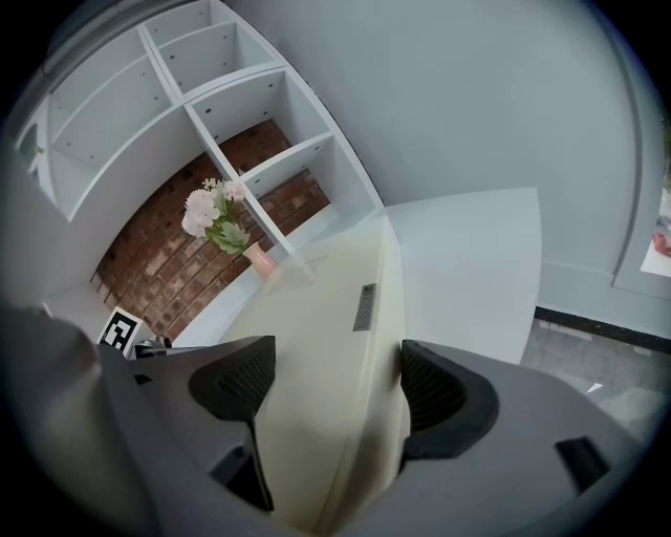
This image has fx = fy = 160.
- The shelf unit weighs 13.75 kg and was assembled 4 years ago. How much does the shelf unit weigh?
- The shelf unit weighs 13.75 kg.
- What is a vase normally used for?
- Holding flowers
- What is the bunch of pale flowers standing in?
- Vase
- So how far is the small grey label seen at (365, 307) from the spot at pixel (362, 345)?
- It comes to 2.5 cm.
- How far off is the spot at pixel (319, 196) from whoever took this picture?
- The depth is 66.1 cm.
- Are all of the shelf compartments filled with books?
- No, they aren't
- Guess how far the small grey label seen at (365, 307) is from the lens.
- That's 9.2 cm.
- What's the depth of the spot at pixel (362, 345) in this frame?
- I'd say 7.2 cm.
